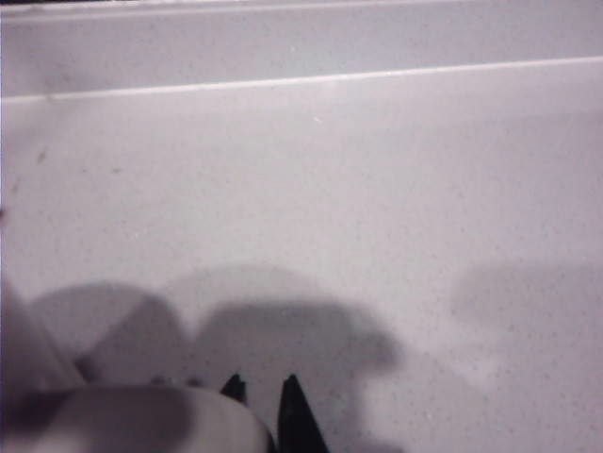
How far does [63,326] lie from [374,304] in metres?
0.131

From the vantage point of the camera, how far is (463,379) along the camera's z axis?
0.167 metres

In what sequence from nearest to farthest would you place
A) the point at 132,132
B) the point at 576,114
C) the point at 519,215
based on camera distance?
the point at 519,215
the point at 132,132
the point at 576,114

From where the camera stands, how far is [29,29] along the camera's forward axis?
258 mm

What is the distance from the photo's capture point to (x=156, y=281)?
0.636 feet

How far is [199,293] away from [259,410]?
58 mm

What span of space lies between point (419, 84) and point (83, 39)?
0.750 ft

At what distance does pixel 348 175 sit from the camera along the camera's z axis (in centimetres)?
24.7

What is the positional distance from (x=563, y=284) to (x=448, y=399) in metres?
0.084

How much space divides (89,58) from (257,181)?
0.143m

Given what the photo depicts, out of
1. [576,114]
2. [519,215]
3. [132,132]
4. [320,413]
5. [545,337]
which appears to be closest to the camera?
[320,413]

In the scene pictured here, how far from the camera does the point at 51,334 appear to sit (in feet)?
0.573

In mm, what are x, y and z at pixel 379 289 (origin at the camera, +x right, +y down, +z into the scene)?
(33, 29, 194)

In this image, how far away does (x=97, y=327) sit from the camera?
17.7 cm

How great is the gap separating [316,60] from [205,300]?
0.650 feet

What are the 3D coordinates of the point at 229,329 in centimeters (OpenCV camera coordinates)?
(-3.2, 4.4, 17.9)

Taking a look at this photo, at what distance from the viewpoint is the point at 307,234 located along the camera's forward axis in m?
0.216

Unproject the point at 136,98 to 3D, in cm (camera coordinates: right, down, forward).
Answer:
(-11.6, -8.6, 29.3)

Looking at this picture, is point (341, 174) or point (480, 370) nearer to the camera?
point (480, 370)

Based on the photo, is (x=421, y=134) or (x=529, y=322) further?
(x=421, y=134)

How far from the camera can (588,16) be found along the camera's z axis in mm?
324

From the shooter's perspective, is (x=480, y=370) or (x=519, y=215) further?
(x=519, y=215)

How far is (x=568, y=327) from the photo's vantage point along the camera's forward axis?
0.602ft
